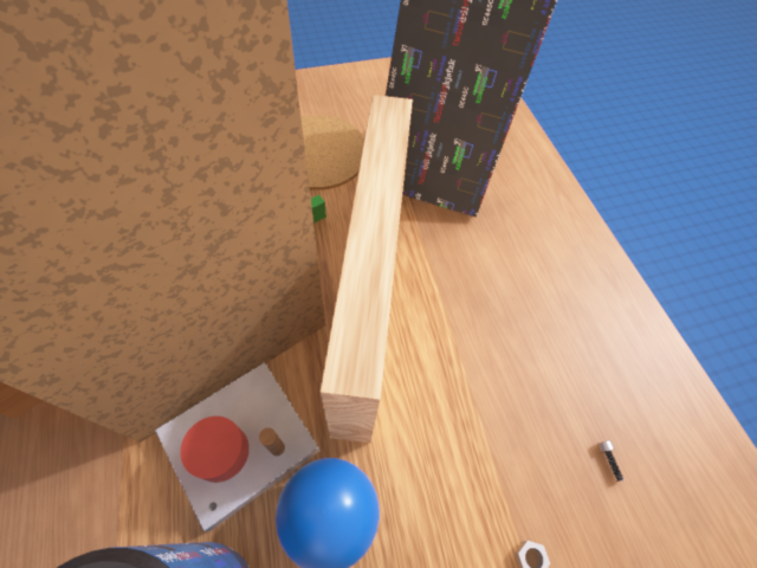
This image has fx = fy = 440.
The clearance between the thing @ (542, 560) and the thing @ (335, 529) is 86 millimetres.
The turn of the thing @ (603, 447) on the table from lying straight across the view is 78°.
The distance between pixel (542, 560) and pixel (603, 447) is 82 millimetres.
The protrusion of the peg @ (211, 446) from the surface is 21 millimetres.
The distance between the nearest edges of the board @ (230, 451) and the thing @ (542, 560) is 132 millimetres.
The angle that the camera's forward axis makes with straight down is 30°.
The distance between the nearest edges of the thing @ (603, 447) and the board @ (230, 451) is 184 millimetres.
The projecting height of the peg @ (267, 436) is 39 millimetres.
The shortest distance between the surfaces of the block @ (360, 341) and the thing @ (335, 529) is 16 millimetres.
